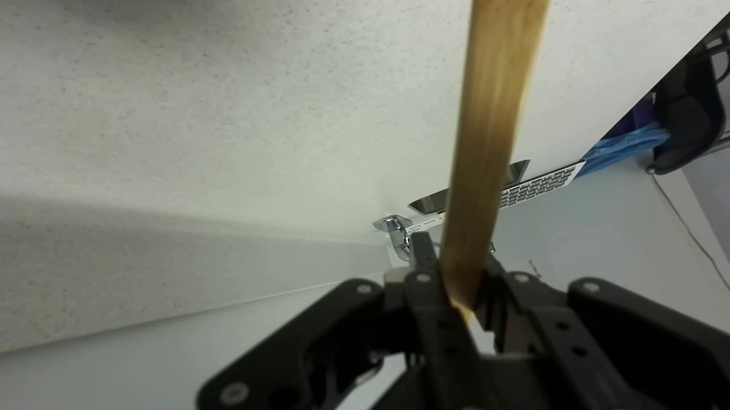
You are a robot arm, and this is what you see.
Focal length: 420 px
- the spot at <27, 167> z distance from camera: 10.4 in
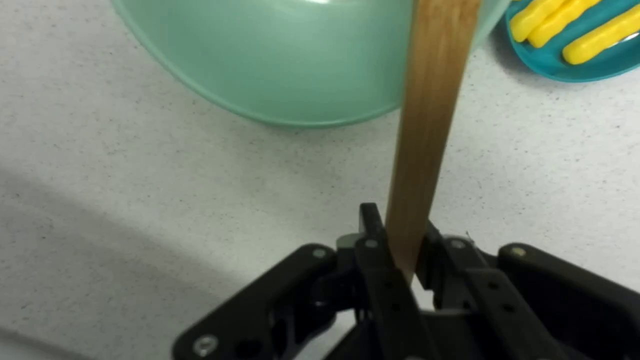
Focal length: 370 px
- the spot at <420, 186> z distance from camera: 4.6 in
